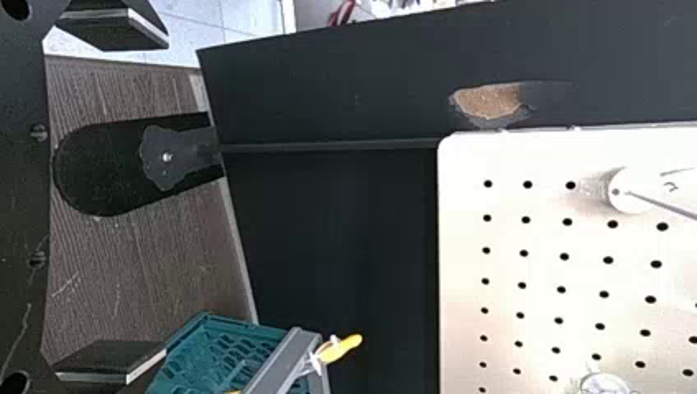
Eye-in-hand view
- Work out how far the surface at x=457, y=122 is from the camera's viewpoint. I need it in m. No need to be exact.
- ~0.31 m
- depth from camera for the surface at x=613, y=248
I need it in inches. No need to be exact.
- ~10 in
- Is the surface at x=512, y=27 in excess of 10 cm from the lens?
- yes
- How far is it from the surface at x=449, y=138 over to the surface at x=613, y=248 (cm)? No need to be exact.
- ~15 cm
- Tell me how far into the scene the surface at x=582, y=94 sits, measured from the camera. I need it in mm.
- ~267 mm
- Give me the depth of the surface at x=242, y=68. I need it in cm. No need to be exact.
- ~37 cm
